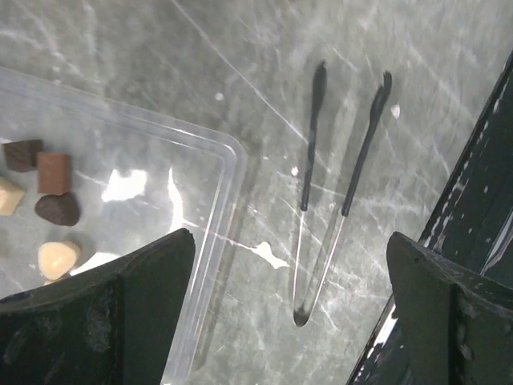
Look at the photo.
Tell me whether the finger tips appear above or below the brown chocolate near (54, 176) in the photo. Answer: In the photo, the finger tips are below the brown chocolate near (54, 176).
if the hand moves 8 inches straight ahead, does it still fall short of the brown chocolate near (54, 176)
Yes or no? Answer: No
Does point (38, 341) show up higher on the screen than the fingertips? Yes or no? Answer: No.
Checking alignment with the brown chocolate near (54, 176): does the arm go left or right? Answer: Left, judging by the image.
